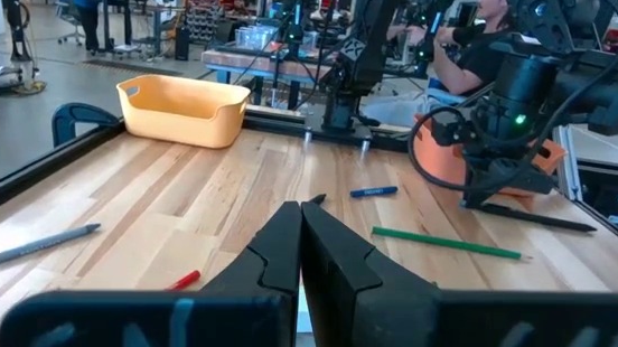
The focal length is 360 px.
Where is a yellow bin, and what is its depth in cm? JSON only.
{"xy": [171, 97], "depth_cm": 68.3}
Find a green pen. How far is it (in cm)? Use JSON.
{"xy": [385, 232], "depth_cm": 40.7}
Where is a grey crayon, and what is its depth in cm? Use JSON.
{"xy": [72, 234], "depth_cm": 33.9}
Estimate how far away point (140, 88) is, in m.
0.640
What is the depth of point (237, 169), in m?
0.523
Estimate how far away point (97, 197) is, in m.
0.412
